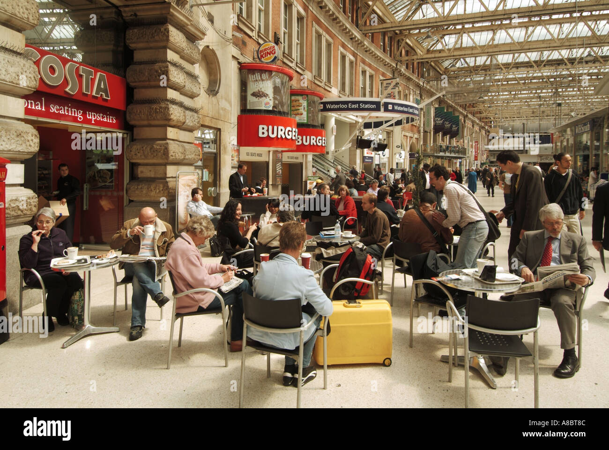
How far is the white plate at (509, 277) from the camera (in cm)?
420.7
